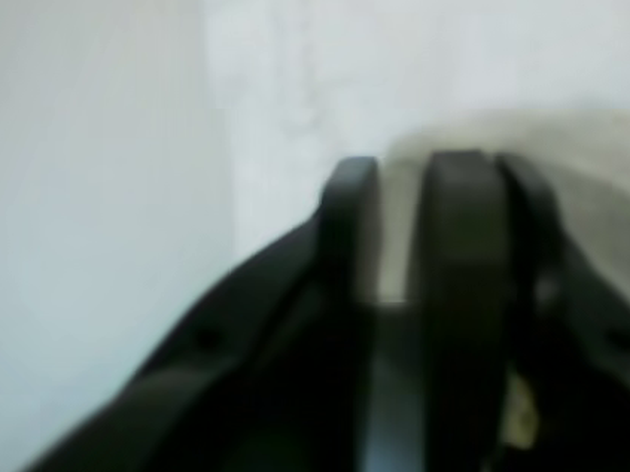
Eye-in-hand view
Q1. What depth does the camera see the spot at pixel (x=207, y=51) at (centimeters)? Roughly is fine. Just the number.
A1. 13

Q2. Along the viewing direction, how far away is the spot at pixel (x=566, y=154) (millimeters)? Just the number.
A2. 122

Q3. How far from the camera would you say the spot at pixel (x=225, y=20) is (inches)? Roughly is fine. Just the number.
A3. 5

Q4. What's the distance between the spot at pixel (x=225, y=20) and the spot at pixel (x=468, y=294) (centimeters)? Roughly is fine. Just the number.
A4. 6

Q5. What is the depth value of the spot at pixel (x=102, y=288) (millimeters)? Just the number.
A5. 135

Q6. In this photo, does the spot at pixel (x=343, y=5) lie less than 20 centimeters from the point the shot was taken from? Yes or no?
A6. Yes

